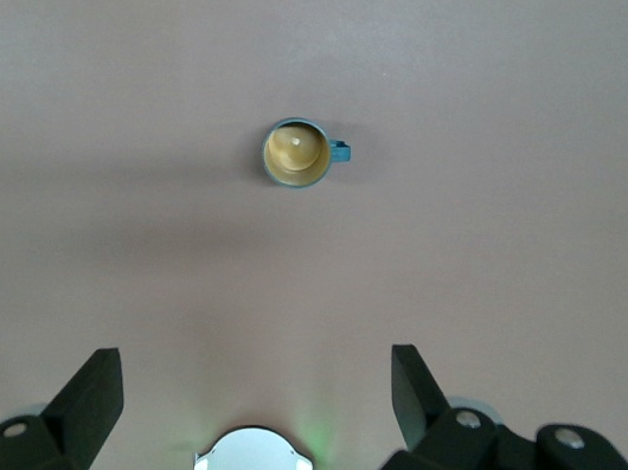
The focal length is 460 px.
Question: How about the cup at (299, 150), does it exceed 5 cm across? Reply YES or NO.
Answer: YES

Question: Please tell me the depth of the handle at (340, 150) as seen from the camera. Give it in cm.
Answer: 58.7

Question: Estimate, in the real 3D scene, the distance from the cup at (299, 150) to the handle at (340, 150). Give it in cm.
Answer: 5.9

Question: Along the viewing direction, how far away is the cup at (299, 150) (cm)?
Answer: 61.5

